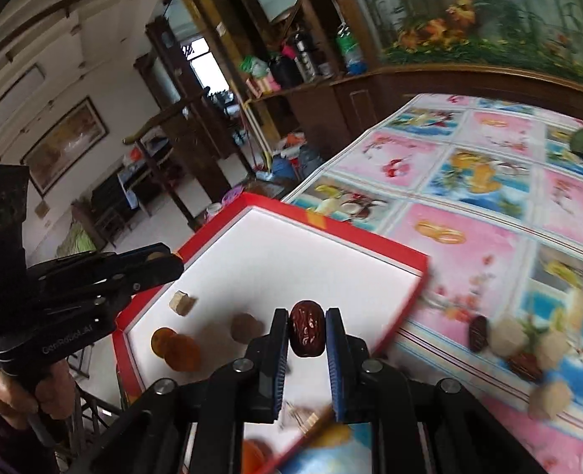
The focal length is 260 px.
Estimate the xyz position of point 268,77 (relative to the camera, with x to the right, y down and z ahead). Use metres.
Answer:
(-0.171, -1.127, 1.565)

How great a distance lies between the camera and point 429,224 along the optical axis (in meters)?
0.23

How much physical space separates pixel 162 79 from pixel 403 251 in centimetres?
494.9

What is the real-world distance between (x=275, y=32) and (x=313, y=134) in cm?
105.6

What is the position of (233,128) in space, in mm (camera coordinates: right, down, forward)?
(-889, -1637, 3598)

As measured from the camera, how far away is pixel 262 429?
147 mm

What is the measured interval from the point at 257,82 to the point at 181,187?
7.820ft

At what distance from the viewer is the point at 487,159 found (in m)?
0.26

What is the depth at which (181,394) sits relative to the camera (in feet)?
0.22

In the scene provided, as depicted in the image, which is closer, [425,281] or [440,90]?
[425,281]

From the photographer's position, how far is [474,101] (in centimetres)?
37.1

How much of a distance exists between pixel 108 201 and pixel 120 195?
28.7cm

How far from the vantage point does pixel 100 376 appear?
138.1cm

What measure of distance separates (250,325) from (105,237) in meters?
4.06

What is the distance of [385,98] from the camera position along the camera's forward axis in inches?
48.32

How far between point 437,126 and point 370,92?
107.0 cm

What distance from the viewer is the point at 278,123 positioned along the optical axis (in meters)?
2.02

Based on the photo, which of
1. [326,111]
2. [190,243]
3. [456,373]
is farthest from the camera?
[326,111]

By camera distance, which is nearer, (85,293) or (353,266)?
(85,293)

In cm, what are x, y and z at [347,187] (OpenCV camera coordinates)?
(7.2, -6.6, 32.9)

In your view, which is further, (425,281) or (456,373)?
(425,281)

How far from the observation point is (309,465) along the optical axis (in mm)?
120

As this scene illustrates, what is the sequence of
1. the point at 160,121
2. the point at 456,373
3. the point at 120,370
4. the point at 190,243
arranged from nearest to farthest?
the point at 456,373
the point at 120,370
the point at 190,243
the point at 160,121
